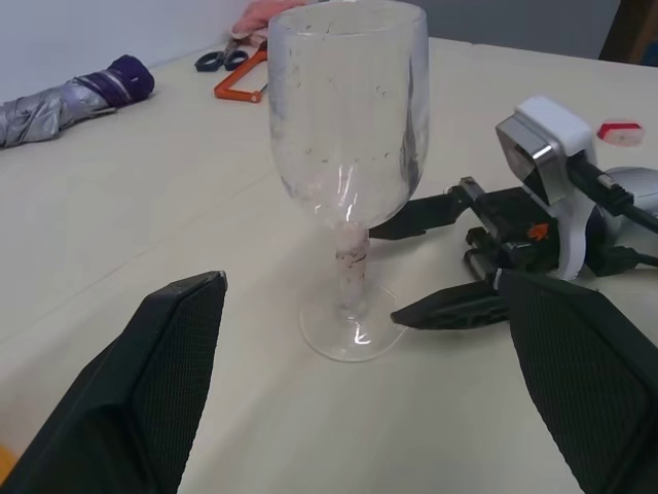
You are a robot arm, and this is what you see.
nearer the camera, the spot at (257,89) or the spot at (103,355):
The spot at (103,355)
depth of the spot at (189,422):
3.0 in
the spot at (257,89) distance from the spot at (236,182):
9.0 in
range the spot at (103,355) to the spot at (167,463):
0.8 in
the spot at (167,463) observed depth:
2.6 in
camera depth of the spot at (448,447):
7.7 in
